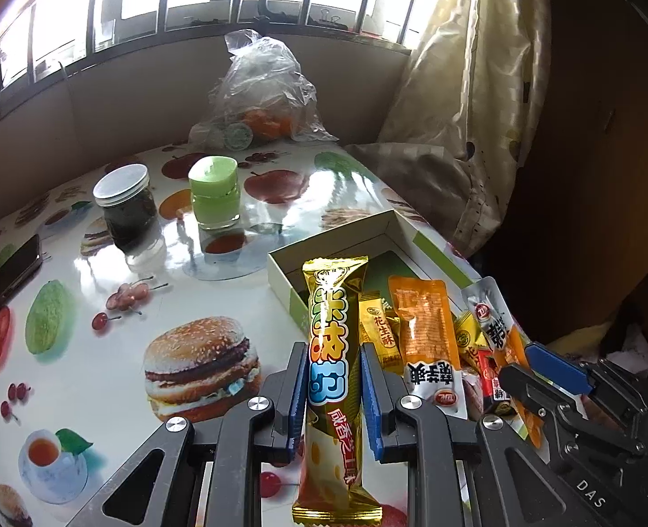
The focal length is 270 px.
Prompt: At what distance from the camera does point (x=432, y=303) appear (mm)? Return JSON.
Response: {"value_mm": 210}

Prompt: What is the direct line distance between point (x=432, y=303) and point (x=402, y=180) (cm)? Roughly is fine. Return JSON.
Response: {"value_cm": 44}

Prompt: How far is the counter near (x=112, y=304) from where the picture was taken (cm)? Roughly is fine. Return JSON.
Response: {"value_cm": 19}

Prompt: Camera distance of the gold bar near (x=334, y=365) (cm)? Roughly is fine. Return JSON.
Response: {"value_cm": 10}

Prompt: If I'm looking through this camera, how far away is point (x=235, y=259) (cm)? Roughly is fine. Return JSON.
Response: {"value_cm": 25}

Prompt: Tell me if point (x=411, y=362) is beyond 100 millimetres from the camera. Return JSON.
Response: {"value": true}

